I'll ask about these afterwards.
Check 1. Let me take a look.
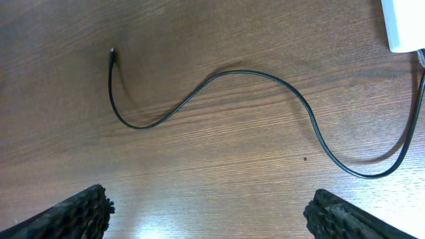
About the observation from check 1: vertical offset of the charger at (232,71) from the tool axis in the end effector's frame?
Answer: up by 8 mm
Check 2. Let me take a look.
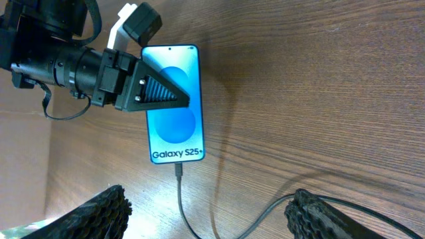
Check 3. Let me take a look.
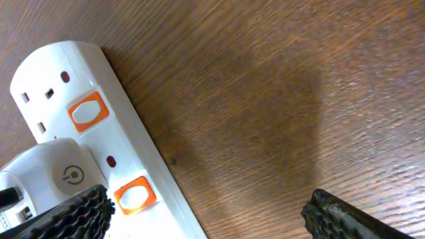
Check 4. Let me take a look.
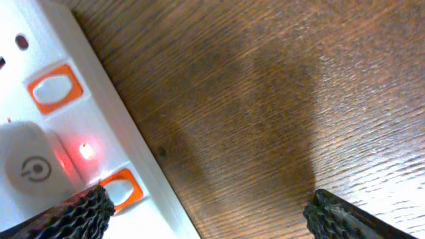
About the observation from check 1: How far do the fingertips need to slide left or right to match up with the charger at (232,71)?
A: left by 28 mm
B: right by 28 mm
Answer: B
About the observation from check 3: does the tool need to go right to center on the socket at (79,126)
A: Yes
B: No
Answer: B
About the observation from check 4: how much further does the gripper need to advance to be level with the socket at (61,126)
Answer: 13 mm
